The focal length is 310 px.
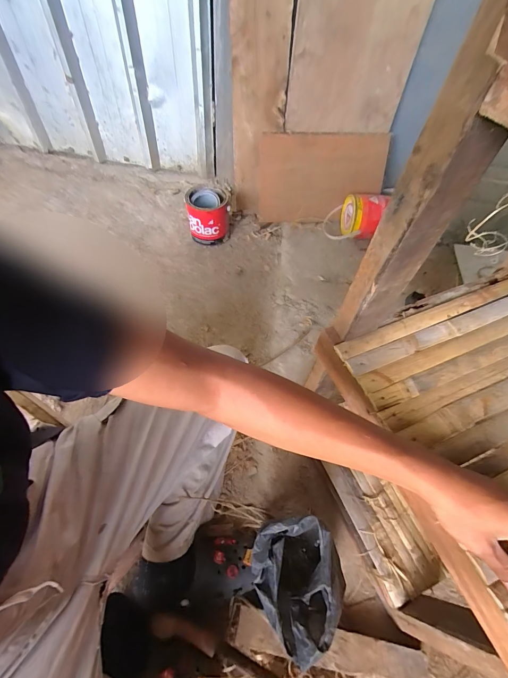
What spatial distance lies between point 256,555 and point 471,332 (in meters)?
0.496

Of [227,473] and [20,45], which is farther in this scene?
[20,45]

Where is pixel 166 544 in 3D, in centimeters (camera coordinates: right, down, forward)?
(-16.3, 38.0, 57.0)

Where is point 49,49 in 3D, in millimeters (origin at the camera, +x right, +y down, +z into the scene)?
(-750, -1063, 1141)

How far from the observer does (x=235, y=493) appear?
2.397 ft

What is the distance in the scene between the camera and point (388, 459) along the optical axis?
30.9cm

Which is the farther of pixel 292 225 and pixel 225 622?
pixel 292 225

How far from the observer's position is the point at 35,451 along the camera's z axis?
0.406m

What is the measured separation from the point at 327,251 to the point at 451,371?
0.843m

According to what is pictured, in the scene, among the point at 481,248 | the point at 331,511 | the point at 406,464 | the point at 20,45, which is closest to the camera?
the point at 481,248

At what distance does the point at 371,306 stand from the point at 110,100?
57.09 inches

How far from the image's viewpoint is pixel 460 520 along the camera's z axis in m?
0.302

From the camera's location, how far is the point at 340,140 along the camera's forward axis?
1.135 meters

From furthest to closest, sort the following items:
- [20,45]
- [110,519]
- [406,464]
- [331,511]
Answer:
[20,45], [331,511], [110,519], [406,464]

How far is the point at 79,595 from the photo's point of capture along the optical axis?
1.275 ft

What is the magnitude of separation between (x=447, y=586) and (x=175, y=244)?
4.094 feet

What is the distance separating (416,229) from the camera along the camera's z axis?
0.980ft

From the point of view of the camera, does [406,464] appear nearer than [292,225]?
Yes

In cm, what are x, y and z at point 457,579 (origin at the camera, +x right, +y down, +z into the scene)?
(23.4, 27.7, 35.7)

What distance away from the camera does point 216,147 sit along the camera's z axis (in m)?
1.275

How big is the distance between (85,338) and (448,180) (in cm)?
39.8

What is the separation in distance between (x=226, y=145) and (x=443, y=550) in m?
1.384

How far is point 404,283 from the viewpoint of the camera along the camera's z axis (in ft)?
1.255
